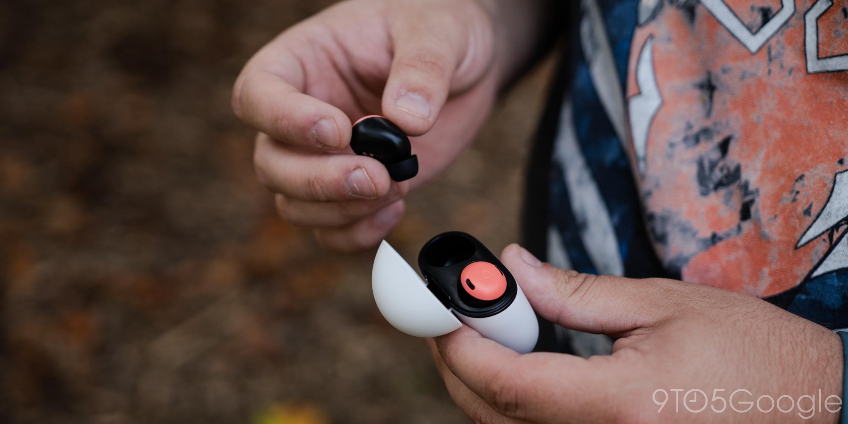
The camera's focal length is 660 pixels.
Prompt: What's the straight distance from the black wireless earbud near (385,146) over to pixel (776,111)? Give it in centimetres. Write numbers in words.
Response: Twelve centimetres

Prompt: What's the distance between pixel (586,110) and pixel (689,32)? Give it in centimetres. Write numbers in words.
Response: Five centimetres

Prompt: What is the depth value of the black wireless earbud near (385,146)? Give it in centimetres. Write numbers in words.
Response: Twenty-three centimetres

